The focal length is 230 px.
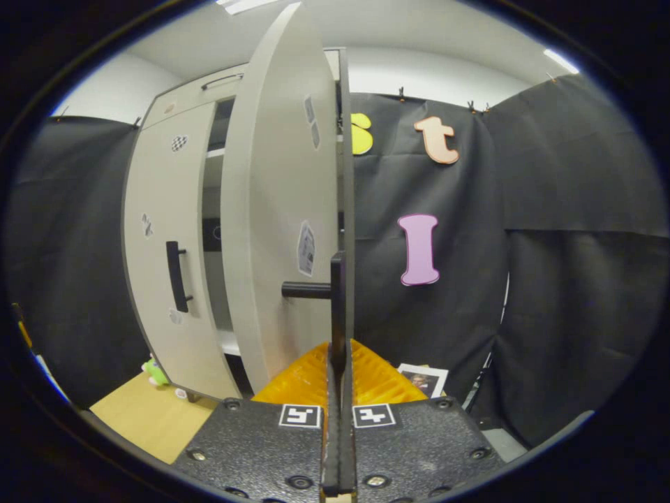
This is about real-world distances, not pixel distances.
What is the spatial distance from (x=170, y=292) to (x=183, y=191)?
223 mm

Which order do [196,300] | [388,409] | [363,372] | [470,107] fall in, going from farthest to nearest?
[470,107]
[196,300]
[363,372]
[388,409]

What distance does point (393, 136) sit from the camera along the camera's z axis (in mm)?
793

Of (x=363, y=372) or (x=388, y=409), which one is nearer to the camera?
(x=388, y=409)

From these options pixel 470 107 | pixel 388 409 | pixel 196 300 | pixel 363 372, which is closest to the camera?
pixel 388 409

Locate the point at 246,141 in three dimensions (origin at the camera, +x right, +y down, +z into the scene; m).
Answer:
(-0.050, -0.072, 0.107)

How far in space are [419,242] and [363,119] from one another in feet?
2.02

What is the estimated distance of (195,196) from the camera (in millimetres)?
331

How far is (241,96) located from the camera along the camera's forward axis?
10.3cm

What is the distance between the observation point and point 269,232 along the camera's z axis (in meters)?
0.14

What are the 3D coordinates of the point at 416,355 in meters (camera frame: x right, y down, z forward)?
(0.359, 0.514, 0.839)

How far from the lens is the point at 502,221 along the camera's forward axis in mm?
804

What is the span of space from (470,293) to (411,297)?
290 millimetres

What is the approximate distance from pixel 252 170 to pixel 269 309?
0.10 meters

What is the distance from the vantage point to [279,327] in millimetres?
145

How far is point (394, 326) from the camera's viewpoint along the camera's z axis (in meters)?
0.82

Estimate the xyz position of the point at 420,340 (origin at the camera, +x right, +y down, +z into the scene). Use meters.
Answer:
(0.365, 0.428, 0.834)

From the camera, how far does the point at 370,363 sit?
10.3 centimetres

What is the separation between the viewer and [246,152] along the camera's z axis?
0.11 meters

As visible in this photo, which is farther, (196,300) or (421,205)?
(421,205)

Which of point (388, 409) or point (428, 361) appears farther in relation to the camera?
point (428, 361)

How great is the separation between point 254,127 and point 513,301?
1.13 meters

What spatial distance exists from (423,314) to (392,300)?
159 mm
